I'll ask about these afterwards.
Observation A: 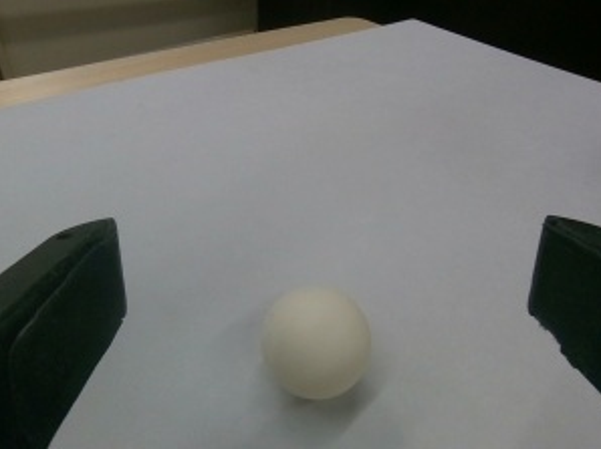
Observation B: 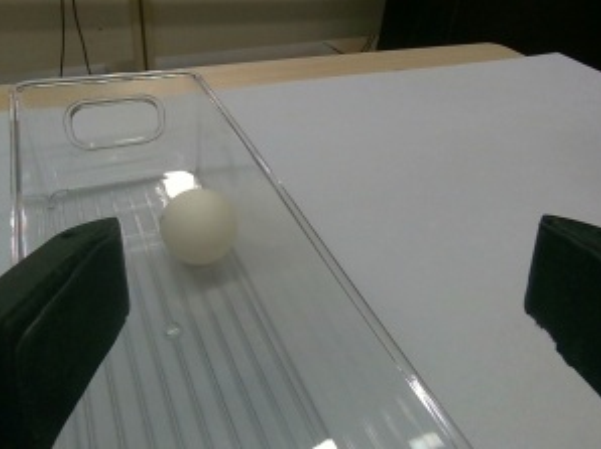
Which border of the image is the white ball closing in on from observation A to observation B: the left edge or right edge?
Left edge.
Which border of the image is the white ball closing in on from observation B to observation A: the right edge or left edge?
Right edge.
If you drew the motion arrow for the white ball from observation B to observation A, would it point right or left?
Right.
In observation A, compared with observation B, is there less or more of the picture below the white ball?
Less.
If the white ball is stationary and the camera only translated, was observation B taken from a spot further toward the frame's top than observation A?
No.
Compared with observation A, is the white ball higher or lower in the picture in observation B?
Higher.
